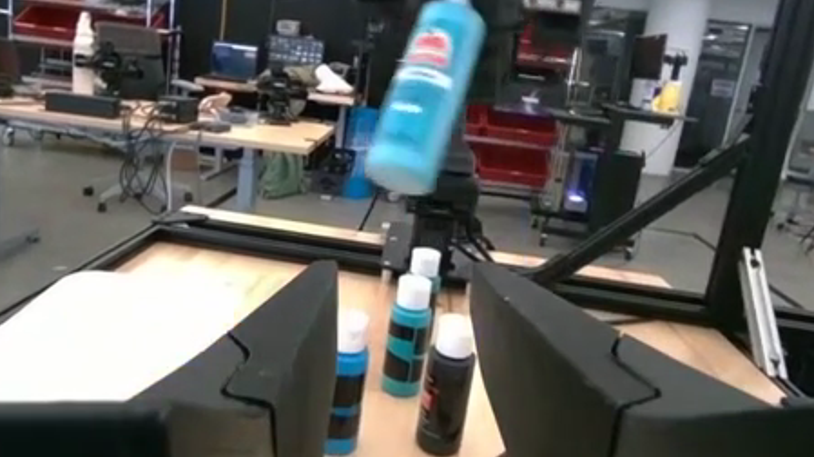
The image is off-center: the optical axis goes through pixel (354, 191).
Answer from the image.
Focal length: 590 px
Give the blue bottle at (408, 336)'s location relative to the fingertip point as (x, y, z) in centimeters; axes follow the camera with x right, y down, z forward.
(3.4, 10.0, 37.1)
